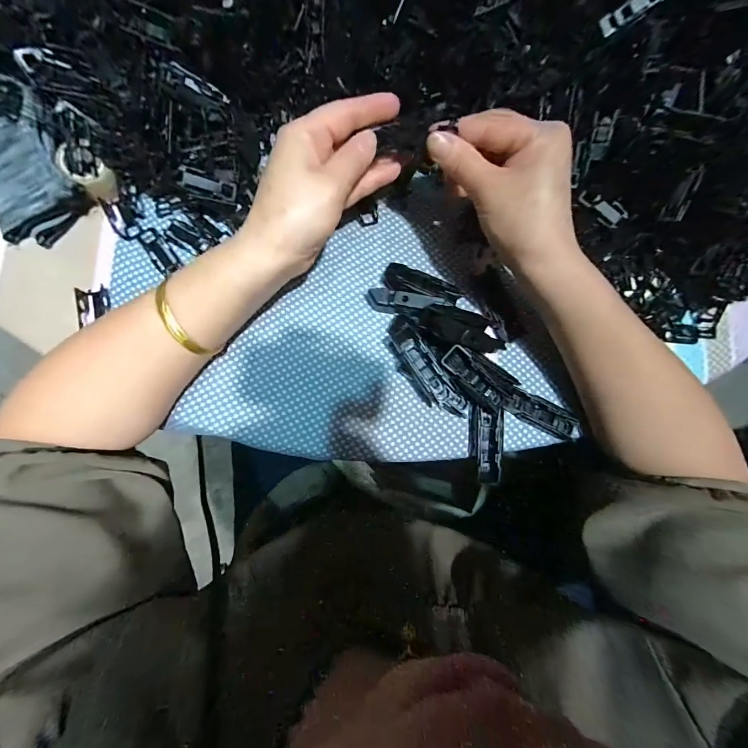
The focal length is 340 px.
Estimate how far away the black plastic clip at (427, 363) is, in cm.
27.0
